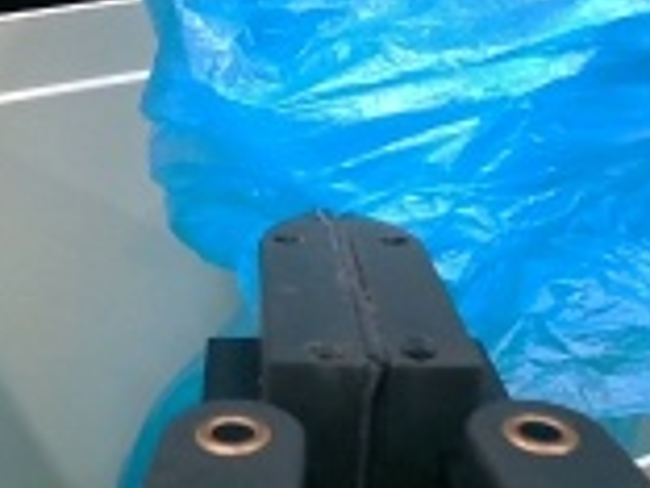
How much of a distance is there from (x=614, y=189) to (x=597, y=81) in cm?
2.1

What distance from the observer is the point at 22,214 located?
254 mm

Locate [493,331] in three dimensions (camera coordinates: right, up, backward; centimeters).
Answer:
(3.0, -1.6, -16.4)

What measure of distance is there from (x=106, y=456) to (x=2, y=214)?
0.110 meters

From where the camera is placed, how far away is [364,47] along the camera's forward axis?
0.161 metres

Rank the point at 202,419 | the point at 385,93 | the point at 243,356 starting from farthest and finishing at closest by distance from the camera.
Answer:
the point at 385,93 > the point at 243,356 > the point at 202,419

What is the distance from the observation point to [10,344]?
0.275m

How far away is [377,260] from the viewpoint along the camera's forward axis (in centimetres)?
10.5

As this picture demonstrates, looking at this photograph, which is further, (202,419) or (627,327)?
(627,327)

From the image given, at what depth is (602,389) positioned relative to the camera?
0.157 metres

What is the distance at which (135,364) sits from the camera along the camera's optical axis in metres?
0.304

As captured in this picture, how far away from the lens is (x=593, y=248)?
0.169 m

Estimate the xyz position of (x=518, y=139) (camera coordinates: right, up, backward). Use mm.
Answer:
(33, 18, -158)

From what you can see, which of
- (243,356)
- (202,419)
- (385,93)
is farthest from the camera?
(385,93)

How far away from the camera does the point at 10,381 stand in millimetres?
283

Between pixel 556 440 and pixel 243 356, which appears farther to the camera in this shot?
pixel 243 356

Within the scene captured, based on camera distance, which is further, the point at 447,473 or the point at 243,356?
the point at 243,356

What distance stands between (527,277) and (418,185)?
0.088 feet

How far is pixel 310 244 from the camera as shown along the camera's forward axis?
0.113 metres

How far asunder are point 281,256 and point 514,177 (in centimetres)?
6.7

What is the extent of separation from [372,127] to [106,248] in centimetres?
14.2

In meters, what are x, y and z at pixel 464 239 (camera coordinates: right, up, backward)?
(0.024, 0.001, -0.159)

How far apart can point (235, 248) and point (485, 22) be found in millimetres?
60
